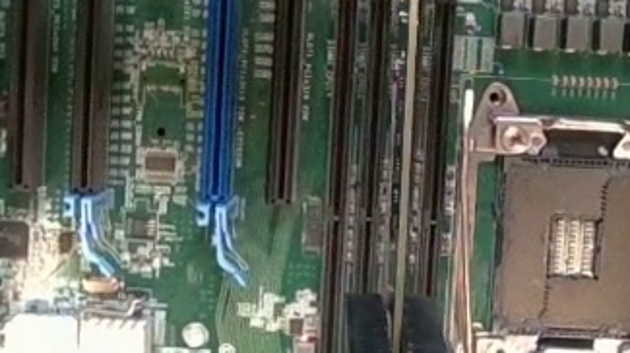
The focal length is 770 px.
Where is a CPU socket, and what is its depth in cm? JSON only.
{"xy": [572, 239], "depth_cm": 24.6}
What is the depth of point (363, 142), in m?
0.24
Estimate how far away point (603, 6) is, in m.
0.24
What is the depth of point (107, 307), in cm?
24.6
